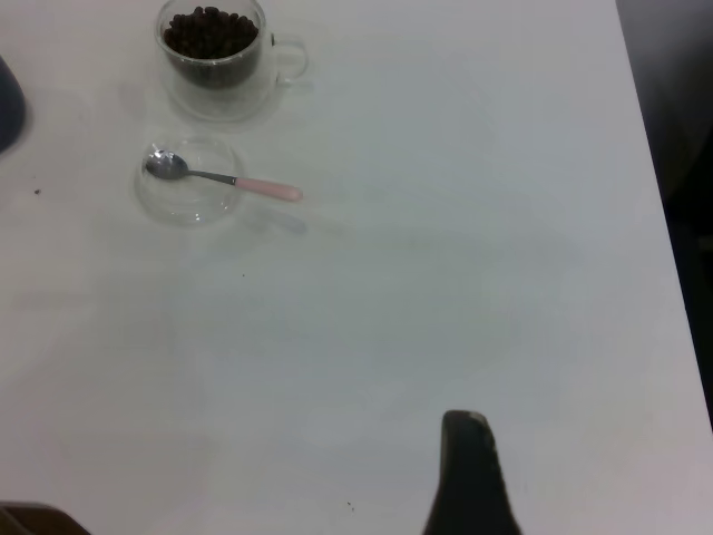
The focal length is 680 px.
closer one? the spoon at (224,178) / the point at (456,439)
the point at (456,439)
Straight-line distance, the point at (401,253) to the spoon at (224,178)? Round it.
16 cm
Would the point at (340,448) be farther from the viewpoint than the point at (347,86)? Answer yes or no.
no
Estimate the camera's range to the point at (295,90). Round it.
61 cm
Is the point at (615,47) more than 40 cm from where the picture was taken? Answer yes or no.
yes
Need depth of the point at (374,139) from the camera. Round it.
59 cm
